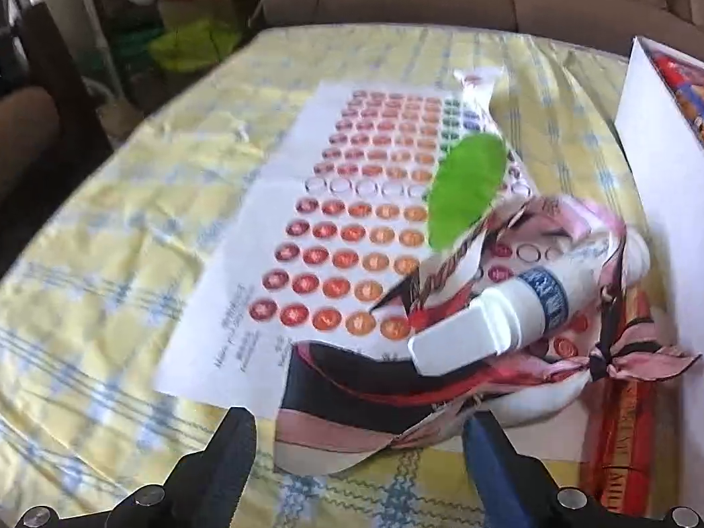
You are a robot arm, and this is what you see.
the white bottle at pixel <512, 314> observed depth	12.5 centimetres
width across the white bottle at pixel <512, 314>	2.2 centimetres
